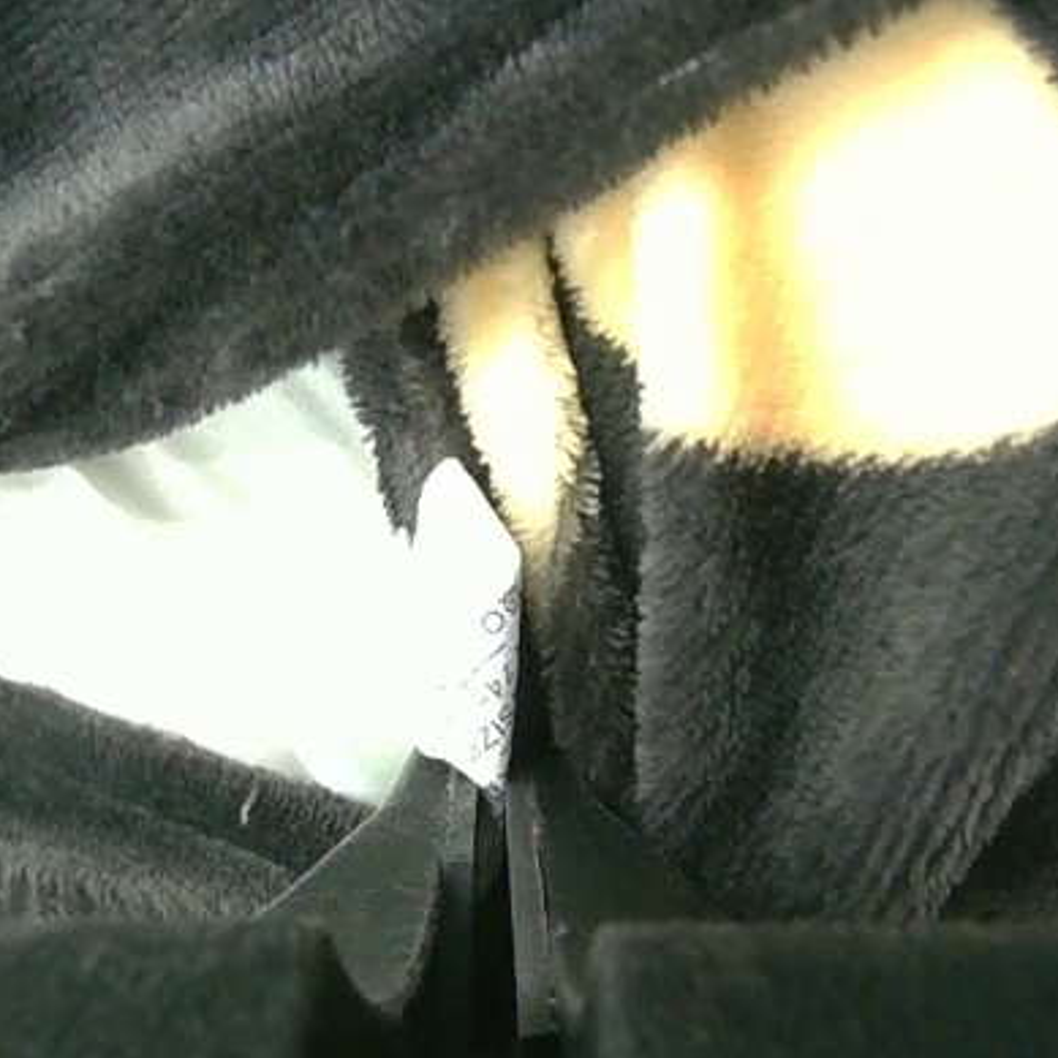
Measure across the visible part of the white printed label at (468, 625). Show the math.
Real span ≈ 1.0 cm
Edges: (422, 625), (518, 625)
Apparent span = 518 − 422 = 96 px
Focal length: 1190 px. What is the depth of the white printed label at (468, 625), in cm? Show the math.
Distance from the camera = focal length × real span / apparent span = 1190 × 1.0 / 96 = 12.4 cm
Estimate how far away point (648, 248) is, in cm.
11.8
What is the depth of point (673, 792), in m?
0.126
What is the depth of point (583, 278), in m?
0.123
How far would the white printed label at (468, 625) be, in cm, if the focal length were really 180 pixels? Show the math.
Distance from the camera = focal length × real span / apparent span = 180 × 1.0 / 96 = 1.9 cm
